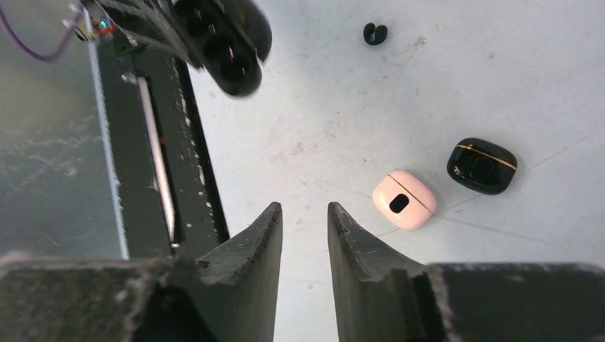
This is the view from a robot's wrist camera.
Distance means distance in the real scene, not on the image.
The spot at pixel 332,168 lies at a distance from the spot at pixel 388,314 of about 27.7 cm.
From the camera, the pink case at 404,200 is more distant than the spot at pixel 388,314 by 22.7 cm.
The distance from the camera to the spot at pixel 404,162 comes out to 30.6 cm.
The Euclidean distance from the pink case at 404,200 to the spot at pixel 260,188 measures 15.4 cm.
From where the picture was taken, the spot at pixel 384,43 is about 33.5 cm away.
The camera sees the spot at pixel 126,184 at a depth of 38.5 cm.
